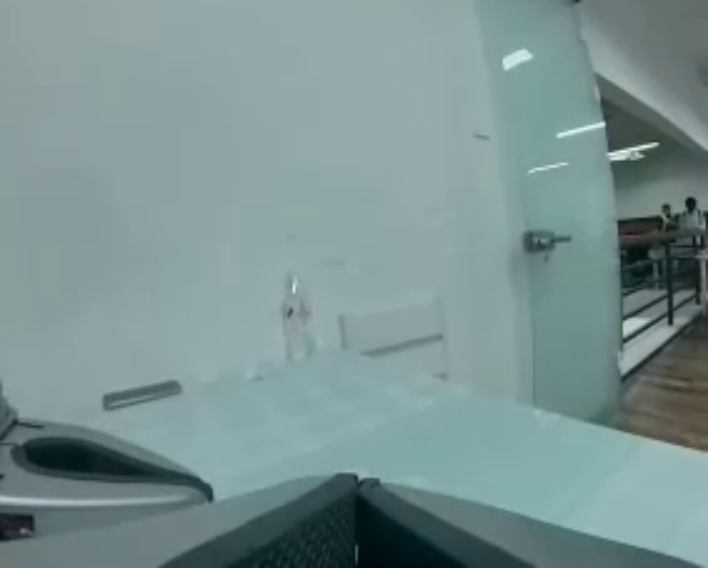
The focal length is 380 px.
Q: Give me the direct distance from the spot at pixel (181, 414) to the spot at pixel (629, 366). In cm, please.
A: 278.8 cm
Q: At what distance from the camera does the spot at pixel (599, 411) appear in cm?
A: 156.1 cm
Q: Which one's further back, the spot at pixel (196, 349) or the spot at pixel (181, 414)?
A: the spot at pixel (196, 349)
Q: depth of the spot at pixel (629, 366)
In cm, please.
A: 225.6 cm
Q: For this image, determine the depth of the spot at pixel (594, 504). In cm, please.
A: 27.4 cm
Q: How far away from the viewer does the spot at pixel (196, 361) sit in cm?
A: 80.8 cm
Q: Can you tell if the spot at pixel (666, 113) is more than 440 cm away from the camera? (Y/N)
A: N
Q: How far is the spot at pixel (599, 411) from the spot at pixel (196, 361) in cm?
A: 175.5 cm
